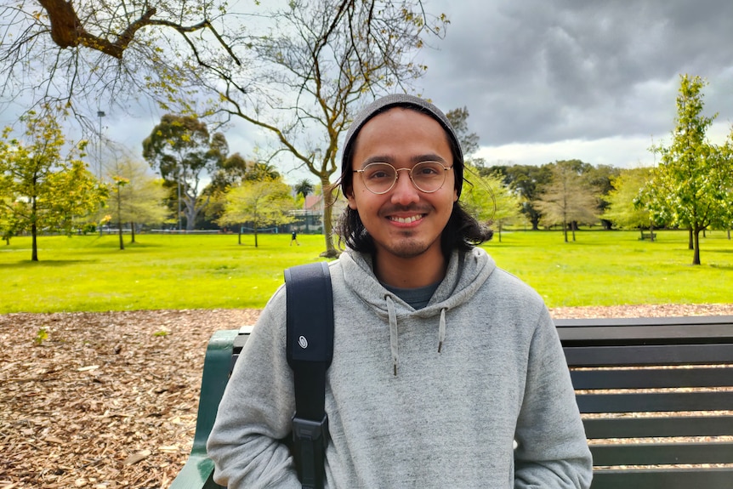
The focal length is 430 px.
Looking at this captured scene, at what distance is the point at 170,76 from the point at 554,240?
29.8 m

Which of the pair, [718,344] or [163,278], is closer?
[718,344]

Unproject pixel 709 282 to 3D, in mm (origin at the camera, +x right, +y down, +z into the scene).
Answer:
(8473, 945, 10695)

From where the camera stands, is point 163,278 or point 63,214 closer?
point 63,214

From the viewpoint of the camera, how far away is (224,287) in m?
12.5

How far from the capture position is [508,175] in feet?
119

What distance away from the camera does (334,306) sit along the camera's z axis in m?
1.12

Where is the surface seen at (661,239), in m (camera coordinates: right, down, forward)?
(17.60, -0.30, 25.80)

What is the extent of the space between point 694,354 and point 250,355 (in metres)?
1.54

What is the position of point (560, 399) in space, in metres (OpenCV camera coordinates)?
(0.49, 0.39, 1.09)

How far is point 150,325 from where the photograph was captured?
6578 mm

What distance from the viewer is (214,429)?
1.07m

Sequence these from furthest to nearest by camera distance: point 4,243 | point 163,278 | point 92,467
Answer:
1. point 163,278
2. point 4,243
3. point 92,467

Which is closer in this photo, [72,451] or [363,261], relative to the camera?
[363,261]

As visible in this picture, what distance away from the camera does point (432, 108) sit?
3.71 feet

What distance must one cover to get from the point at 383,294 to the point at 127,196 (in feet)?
67.8

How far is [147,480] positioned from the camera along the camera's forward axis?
2559 mm

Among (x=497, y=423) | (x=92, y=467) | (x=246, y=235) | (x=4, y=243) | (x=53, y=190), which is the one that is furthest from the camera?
(x=246, y=235)

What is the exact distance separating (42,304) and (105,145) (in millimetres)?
4660

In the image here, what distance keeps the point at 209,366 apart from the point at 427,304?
87 centimetres

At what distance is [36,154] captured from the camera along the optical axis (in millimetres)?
6535

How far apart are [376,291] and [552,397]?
52 cm

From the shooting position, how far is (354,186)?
3.85ft
